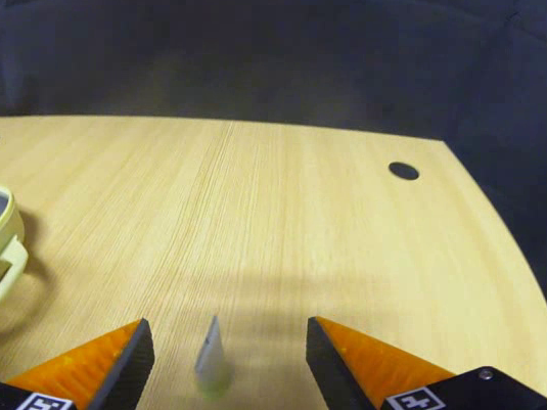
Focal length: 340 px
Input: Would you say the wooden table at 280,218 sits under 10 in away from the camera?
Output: no
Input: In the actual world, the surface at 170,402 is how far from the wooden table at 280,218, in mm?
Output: Straight line: 270 mm.
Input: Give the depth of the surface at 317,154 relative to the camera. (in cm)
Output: I'd estimate 54.0 cm.
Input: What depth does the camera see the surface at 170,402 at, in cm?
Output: It's roughly 21.5 cm from the lens.
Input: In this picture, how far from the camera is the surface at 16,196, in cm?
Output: Somewhere near 40.2 cm.
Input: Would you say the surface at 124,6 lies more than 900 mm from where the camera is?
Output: no
